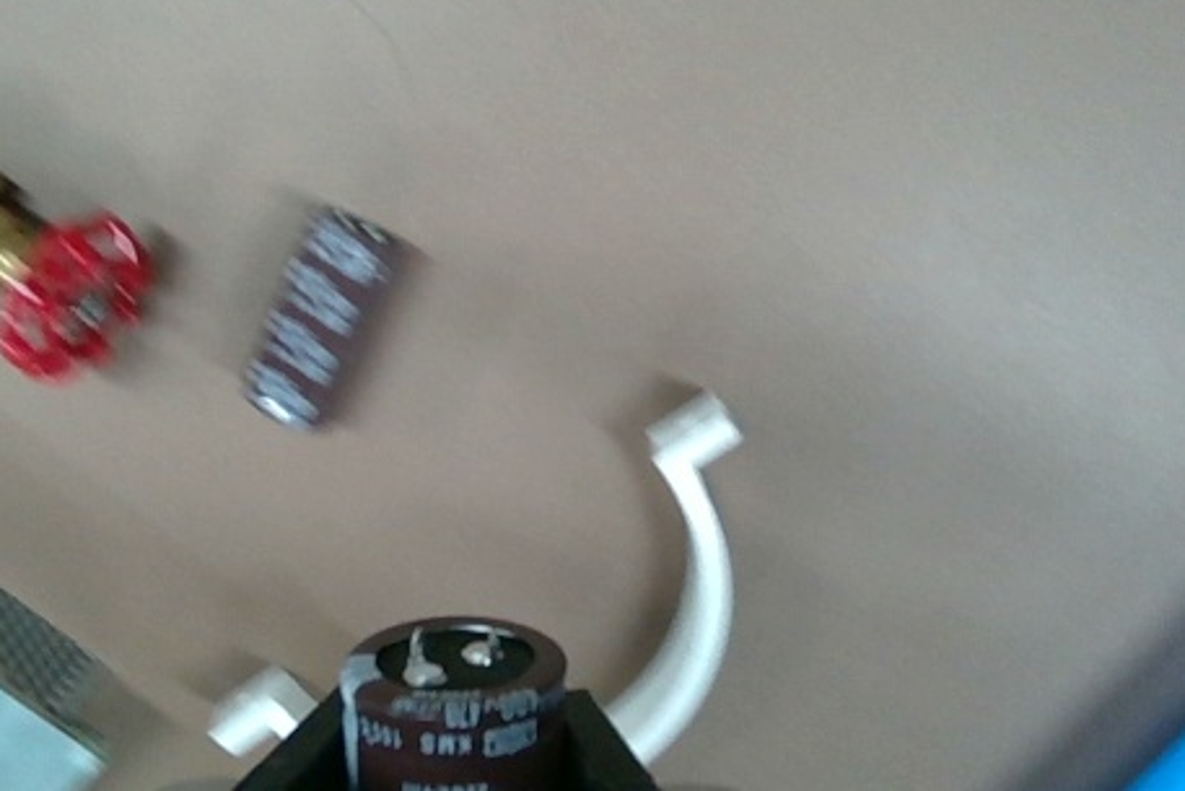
(1) Picture a shutter sliding up over the image from the bottom. Which gets covered first: the dark striped electrolytic capacitor seen at (x=449, y=701) or the dark brown electrolytic capacitor seen at (x=346, y=263)?
Solution: The dark striped electrolytic capacitor
(2) If a text caption were centered exactly between the dark brown electrolytic capacitor seen at (x=346, y=263) and the red handwheel, on which side of the caption would the dark brown electrolytic capacitor seen at (x=346, y=263) be: left or right?
Solution: Right
(3) Sweeping your gaze down the frame from its upper edge, which would you notice first, the dark striped electrolytic capacitor seen at (x=449, y=701) or the red handwheel?
Solution: The red handwheel
(4) Splitting the picture with one vertical line so the red handwheel and the dark striped electrolytic capacitor seen at (x=449, y=701) land on different sides, which side gets the dark striped electrolytic capacitor seen at (x=449, y=701): right or left?
Solution: Right
(5) If the dark striped electrolytic capacitor seen at (x=449, y=701) and the dark brown electrolytic capacitor seen at (x=346, y=263) were lined up directly in front of the lens without changing how far each is from it, which would stay fully visible, the dark striped electrolytic capacitor seen at (x=449, y=701) or the dark brown electrolytic capacitor seen at (x=346, y=263)?
Solution: The dark striped electrolytic capacitor
(6) Towing the dark striped electrolytic capacitor seen at (x=449, y=701) and the red handwheel away from the lens together, is the red handwheel the trailing one?
Solution: No
